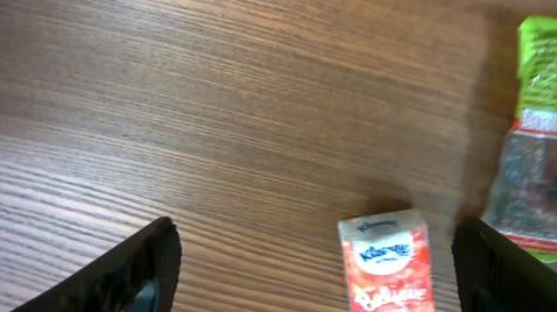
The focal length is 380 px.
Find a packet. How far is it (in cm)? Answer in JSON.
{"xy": [383, 238], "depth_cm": 22.8}
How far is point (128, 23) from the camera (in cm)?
22.9
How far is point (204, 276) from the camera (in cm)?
26.1
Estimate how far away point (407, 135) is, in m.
0.245
